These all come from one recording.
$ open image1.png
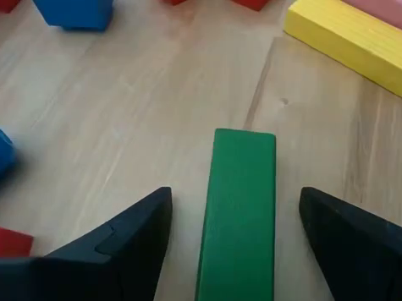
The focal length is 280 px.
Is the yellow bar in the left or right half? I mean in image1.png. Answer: Right
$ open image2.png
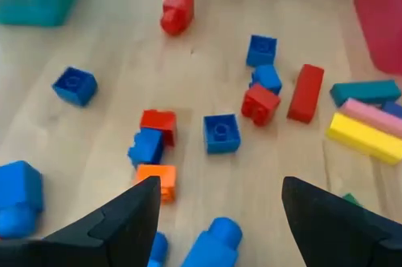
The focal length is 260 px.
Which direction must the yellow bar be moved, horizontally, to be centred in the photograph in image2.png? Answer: Left
